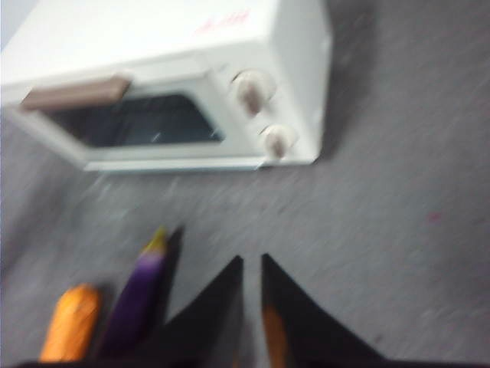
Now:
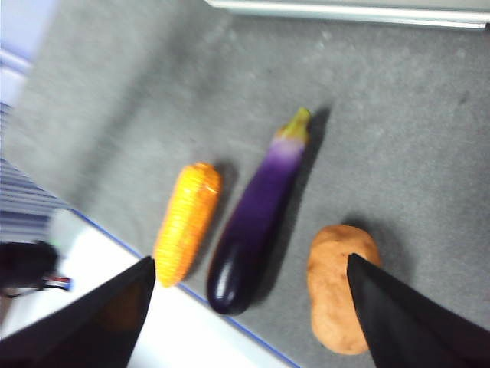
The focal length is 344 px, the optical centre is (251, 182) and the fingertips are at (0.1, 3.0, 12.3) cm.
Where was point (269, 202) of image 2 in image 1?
[139, 303]
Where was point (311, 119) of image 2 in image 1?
[169, 235]
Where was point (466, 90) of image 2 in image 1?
[263, 202]
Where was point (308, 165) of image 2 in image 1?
[172, 270]
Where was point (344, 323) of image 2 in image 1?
out of view
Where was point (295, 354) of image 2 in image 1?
out of view
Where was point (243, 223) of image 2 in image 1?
[117, 326]
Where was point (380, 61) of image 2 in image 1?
[211, 193]
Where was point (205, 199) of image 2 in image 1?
[83, 317]
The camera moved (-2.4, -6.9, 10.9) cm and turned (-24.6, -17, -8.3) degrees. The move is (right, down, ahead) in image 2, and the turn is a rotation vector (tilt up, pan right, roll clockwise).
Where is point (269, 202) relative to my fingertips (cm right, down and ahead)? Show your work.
Match in image 1: (139, 303)
Lens distortion: small
Corrected for the turn = (139, 303) rotated by (24.6, 17, 8.3) degrees = (244, 139)
Parallax in y = 139 - 202 = -63 px
Pixels from centre = 139 - 182 = -43 px
Depth = (focal length · move down - pixels from centre · move ahead) / parallax = (344 · (-6.9) - (-43) · 10.9) / (-63) = (-2373.6 - (-468.7)) / (-63) = -1904.9 / (-63) = 30.2 cm
Right of the camera = (x - centre x) · depth / focal length = (269 - 251) · 30.2 / 344 = 1.6 cm
Down from the camera = (y - centre y) · depth / focal length = (202 - 182) · 30.2 / 344 = 1.8 cm
Offset = (right, down, depth) - fingertips = (1.6, 1.8, 30.2) - (0.1, 3.0, 12.3) = (1.5, -1.2, 17.9) cm
Is that point where the fingertips would close? no
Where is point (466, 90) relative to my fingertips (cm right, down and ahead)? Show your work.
Match in image 1: (263, 202)
Lens distortion: small
Corrected for the turn = (263, 202) rotated by (24.6, 17, 8.3) degrees = (384, 54)
Parallax in x = 384 - 466 = -82 px
Pixels from centre = 384 - 251 = 133 px
Depth = (focal length · move right - pixels from centre · move ahead) / parallax = (344 · (-2.4) - 133 · 10.9) / (-82) = (-825.6 - 1449.7) / (-82) = -2275.3 / (-82) = 27.7 cm
Right of the camera = (x - centre x) · depth / focal length = (466 - 251) · 27.7 / 344 = 17.3 cm
Down from the camera = (y - centre y) · depth / focal length = (90 - 182) · 27.7 / 344 = -7.4 cm
Offset = (right, down, depth) - fingertips = (17.3, -7.4, 27.7) - (0.1, 3.0, 12.3) = (17.2, -10.4, 15.4) cm
Is that point where the fingertips would close? no
